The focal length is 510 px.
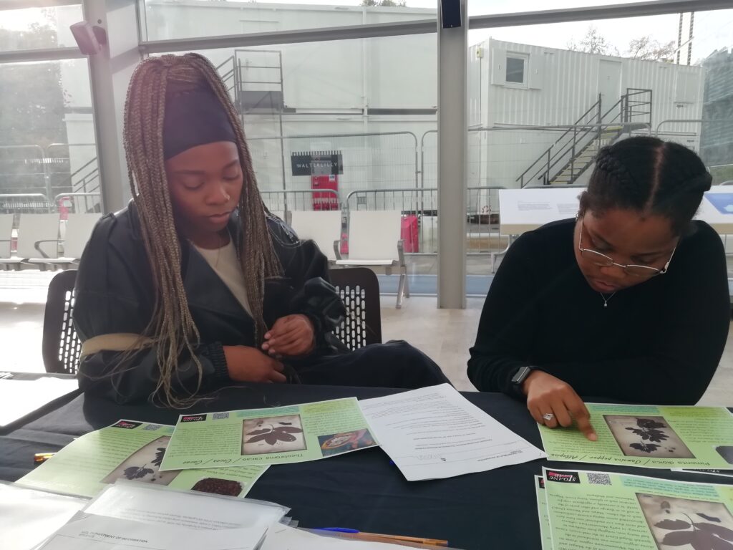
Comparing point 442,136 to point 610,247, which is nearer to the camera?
point 610,247

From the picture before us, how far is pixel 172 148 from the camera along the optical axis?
106cm

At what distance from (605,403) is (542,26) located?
11.9 ft

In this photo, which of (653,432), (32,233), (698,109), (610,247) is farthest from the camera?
(32,233)

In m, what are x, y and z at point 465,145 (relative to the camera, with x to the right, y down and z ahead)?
(0.76, -1.00, 3.92)

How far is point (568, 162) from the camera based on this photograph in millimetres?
4027

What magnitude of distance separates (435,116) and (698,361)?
3.32 meters

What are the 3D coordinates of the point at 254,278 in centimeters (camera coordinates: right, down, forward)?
(-26, 1, 120)

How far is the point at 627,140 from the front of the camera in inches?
40.8

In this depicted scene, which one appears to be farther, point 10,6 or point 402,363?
point 10,6

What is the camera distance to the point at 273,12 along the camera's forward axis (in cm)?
414

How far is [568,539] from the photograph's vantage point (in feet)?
1.85

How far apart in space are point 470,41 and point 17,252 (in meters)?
4.46

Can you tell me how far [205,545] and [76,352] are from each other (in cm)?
111

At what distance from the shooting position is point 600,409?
898 mm

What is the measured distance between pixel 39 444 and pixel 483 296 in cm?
388

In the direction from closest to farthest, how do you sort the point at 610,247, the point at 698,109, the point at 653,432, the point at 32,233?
the point at 653,432
the point at 610,247
the point at 698,109
the point at 32,233

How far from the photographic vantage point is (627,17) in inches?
143

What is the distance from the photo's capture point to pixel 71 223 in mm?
4723

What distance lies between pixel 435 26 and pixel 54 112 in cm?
336

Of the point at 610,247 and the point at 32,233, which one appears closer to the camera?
the point at 610,247

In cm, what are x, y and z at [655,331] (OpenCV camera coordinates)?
(65, 13, 115)

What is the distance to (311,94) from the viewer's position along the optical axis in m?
4.39
